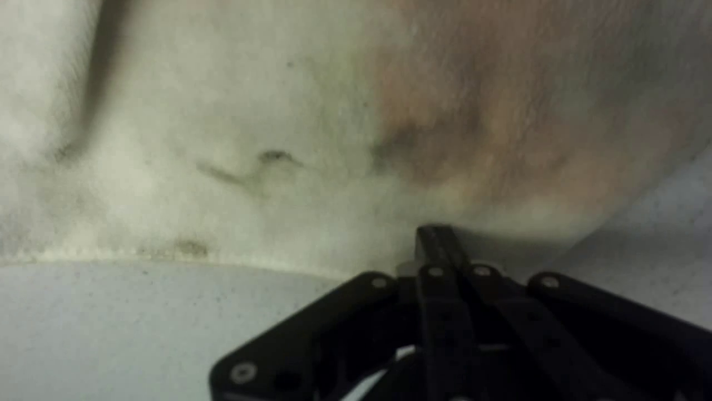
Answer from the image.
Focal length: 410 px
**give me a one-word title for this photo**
stained

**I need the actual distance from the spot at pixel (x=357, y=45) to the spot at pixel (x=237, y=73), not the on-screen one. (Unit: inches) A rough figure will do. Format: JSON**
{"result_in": 2}

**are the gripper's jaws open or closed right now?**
the black jaws look closed, with their tips together.

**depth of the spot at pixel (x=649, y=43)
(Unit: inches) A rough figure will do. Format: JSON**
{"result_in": 5}

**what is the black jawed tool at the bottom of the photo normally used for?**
it's used for gripping and picking things up.

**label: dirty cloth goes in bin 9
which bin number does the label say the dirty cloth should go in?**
bin 9

